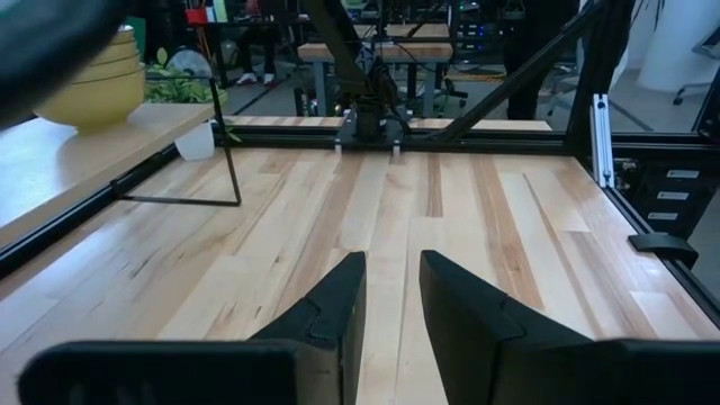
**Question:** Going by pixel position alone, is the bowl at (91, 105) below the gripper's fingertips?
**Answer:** no

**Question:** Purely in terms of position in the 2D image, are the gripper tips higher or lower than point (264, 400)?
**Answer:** higher

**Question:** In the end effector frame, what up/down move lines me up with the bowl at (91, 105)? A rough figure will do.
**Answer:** 1 in up

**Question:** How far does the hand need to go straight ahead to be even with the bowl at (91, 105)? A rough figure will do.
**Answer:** around 11 in

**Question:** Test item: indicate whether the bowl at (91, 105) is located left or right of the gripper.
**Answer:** left

